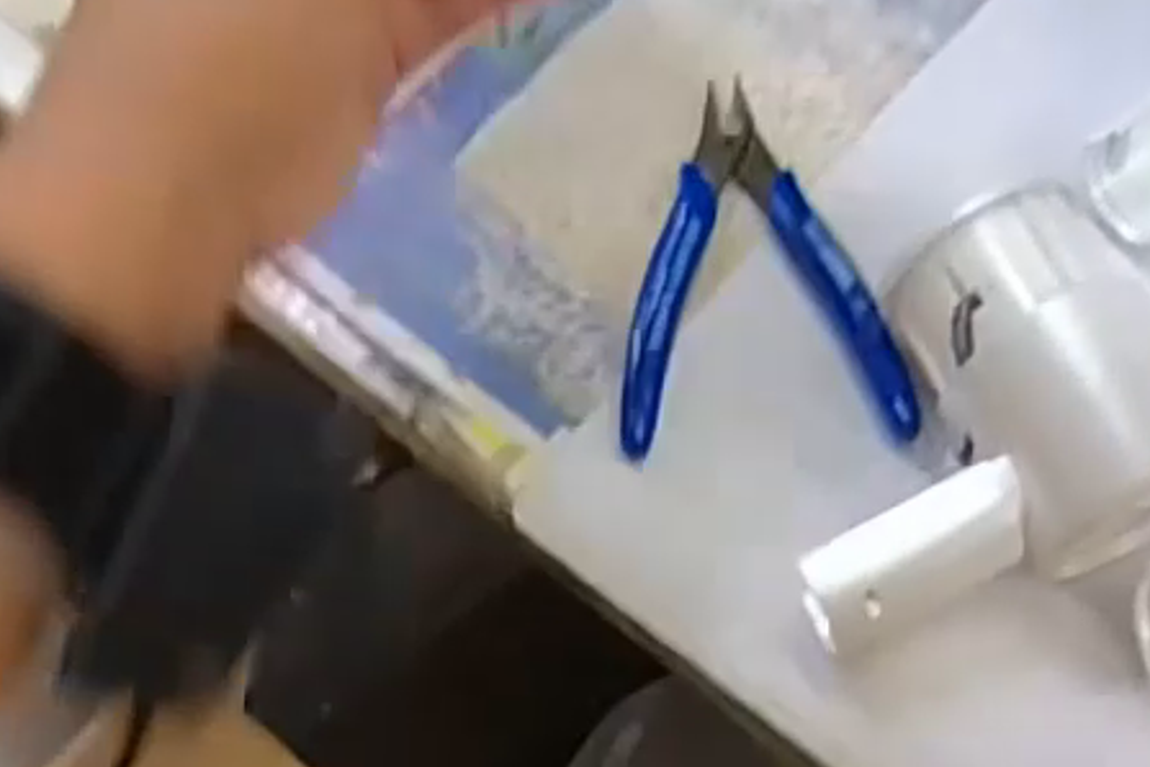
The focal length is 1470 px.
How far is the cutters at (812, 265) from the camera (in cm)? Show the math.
Opposite edges: (710, 86), (913, 443)
Actual size ≈ 11.5 cm
Size in the image = √((913 − 710)² + (443 − 86)²) = 411 px
Depth = focal length × actual size ÷ size in the image = 1470 × 11.5 ÷ 411 = 41.1 cm
